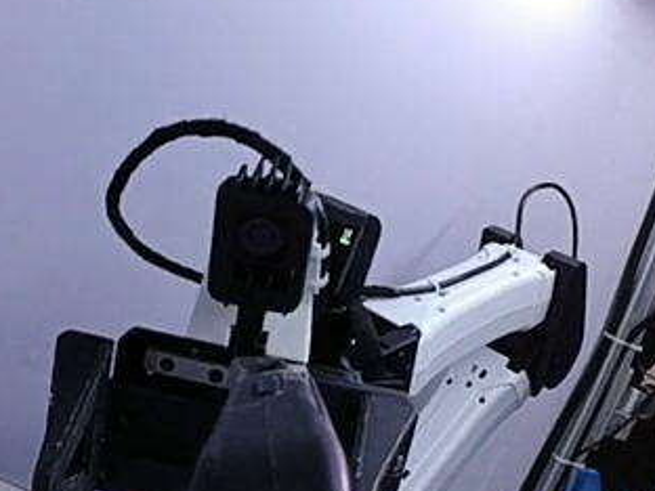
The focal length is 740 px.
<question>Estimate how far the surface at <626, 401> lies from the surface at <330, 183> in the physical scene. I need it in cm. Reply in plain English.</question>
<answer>The real-world distance between the surface at <330, 183> and the surface at <626, 401> is approximately 41.1 centimeters.</answer>
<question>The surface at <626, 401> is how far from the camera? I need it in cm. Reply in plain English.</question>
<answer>The depth of the surface at <626, 401> is 77.6 centimeters.</answer>
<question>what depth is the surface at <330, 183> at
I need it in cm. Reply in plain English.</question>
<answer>The depth of the surface at <330, 183> is 74.0 centimeters.</answer>
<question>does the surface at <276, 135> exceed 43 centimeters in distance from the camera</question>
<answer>yes</answer>
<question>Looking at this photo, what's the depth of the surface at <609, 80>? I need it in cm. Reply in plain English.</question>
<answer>In camera coordinates, the surface at <609, 80> has a depth of 74.7 centimeters.</answer>
